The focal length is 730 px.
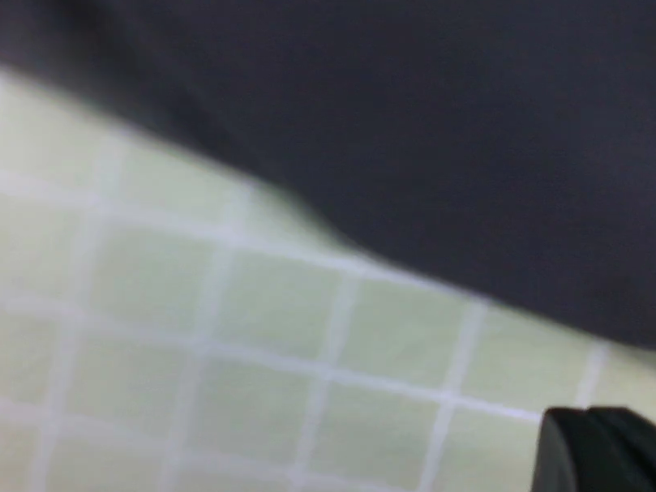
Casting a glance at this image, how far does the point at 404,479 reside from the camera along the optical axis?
0.274m

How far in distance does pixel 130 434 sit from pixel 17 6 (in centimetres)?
15.2

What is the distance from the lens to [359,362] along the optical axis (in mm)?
269

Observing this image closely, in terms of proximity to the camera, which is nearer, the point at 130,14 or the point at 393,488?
the point at 130,14

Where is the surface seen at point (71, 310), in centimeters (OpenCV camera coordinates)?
(-9.2, 2.3, 26.4)

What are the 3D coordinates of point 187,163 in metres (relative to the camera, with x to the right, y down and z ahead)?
(-0.049, -0.029, 0.256)

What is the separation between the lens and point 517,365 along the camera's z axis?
27.0 cm

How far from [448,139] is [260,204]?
0.225 feet

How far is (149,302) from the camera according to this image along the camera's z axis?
26.4 cm

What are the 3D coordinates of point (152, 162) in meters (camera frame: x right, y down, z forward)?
(-0.061, -0.029, 0.257)

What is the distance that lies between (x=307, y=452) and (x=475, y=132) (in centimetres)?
13.1

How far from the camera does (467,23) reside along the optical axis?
0.810 feet

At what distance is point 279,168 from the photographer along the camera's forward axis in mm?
256

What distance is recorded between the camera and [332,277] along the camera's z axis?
10.39 inches

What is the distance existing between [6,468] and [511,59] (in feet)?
0.763

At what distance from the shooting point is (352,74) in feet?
0.821

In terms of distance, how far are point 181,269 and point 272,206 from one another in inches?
1.57

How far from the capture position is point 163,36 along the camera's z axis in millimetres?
244

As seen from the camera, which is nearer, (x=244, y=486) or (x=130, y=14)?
(x=130, y=14)

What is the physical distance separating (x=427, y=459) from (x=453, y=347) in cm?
4.4
